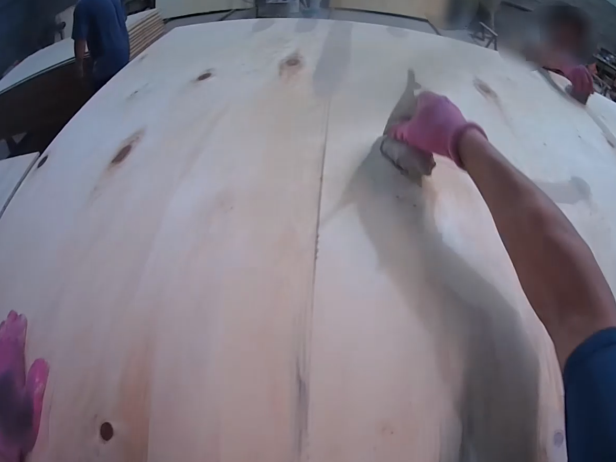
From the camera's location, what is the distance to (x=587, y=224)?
382 mm

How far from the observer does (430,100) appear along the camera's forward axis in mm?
351

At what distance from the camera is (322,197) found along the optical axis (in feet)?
1.310

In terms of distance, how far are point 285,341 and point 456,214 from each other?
0.264 meters

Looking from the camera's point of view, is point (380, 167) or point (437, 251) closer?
point (437, 251)

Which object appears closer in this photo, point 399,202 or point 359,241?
point 359,241

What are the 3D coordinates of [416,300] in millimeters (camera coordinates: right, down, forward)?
(111, 71, 312)

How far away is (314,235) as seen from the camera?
0.363 m

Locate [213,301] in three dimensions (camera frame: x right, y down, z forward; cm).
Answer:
(-9.8, 6.9, 31.2)

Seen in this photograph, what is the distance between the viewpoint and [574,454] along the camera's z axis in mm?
134

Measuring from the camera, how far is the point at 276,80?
60.8cm

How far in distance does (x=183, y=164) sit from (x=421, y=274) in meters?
0.356

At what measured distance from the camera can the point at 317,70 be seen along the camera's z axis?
63.9 cm

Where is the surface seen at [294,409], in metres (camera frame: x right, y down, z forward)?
(-0.017, 0.153, 0.248)

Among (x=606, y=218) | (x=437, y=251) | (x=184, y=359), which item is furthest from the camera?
(x=606, y=218)

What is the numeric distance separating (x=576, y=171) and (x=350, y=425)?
617 mm

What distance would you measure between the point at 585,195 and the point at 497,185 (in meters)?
0.351

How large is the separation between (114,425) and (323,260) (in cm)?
28.4

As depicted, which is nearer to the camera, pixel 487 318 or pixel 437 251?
pixel 487 318

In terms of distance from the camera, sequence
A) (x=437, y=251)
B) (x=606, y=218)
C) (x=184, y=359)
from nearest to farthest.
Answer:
(x=184, y=359) → (x=437, y=251) → (x=606, y=218)

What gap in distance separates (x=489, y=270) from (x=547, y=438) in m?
0.209

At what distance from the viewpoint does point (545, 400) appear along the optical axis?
22.7 cm

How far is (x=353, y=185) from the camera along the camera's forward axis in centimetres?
41.1
